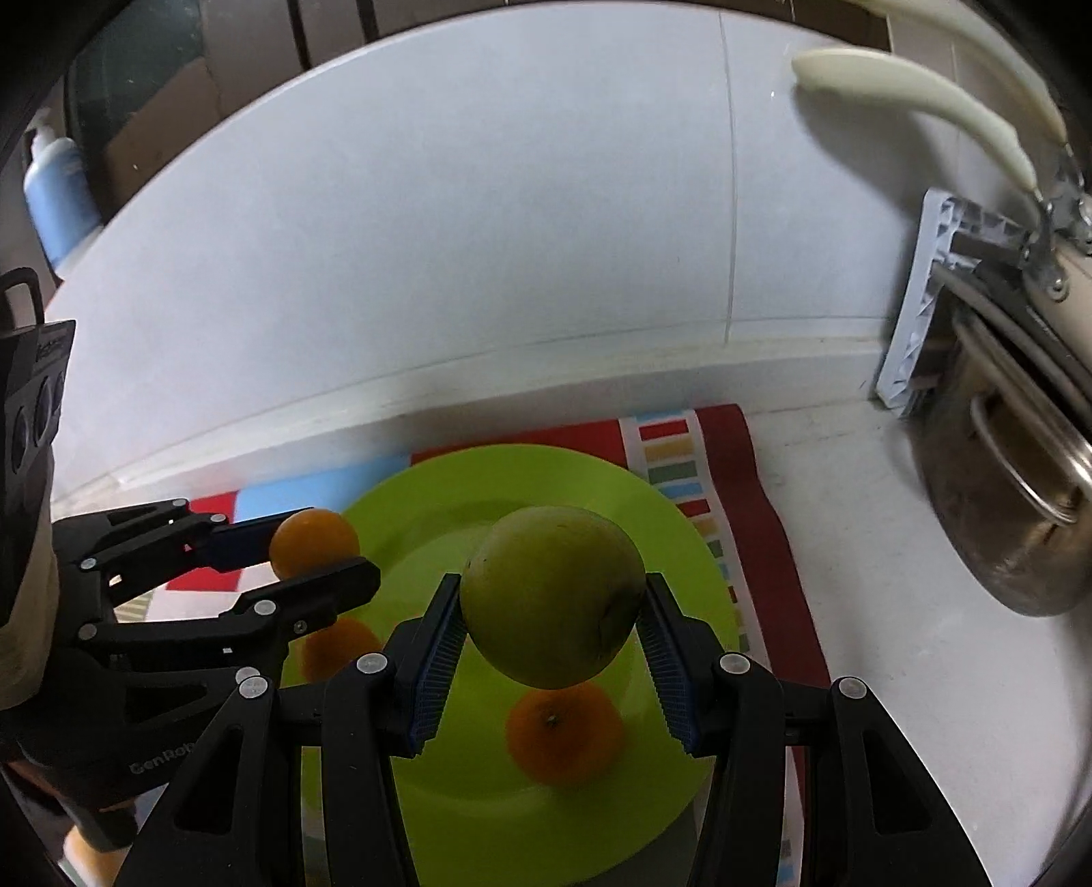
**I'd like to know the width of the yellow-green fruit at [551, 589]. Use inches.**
1.7 inches.

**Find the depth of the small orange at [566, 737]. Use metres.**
0.116 metres.

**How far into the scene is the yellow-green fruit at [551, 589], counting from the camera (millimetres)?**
90 millimetres.

